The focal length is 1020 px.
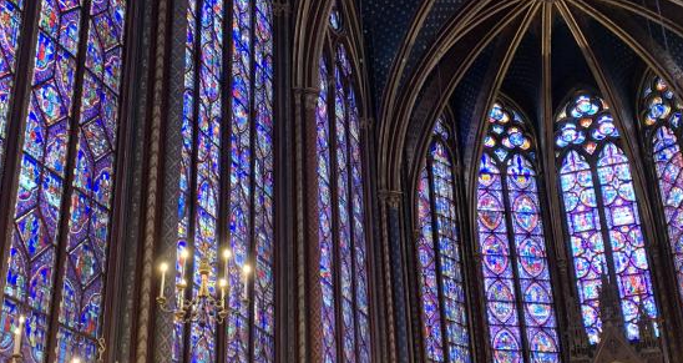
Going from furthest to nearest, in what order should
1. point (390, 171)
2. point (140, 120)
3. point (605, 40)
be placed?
point (605, 40) > point (390, 171) > point (140, 120)

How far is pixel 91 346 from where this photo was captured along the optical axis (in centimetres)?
1130

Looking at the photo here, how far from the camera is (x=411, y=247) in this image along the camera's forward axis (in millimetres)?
25181

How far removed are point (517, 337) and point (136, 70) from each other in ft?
56.1

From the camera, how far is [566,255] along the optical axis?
93.6 feet

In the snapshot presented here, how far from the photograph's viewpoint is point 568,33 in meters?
29.0

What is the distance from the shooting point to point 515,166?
98.8ft

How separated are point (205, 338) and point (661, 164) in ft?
60.2

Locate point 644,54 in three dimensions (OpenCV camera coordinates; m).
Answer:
(7.97, -3.35, 27.35)

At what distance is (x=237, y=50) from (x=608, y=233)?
14.9 metres

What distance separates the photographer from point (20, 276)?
10.3 m

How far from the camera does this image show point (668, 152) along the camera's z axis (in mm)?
28686

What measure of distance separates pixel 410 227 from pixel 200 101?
11.1 meters

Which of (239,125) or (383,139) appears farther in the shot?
(383,139)

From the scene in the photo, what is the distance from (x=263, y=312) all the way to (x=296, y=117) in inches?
162

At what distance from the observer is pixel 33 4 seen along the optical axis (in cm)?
1127

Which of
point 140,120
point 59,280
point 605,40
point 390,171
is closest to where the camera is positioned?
point 59,280

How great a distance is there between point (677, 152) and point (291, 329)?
15640 mm

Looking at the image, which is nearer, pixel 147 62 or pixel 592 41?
pixel 147 62

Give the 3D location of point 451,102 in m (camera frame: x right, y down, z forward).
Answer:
(3.16, -2.27, 29.64)

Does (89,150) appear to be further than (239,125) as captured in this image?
No

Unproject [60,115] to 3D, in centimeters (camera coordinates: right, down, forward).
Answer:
(-321, -75, 1152)

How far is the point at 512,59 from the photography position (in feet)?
96.0
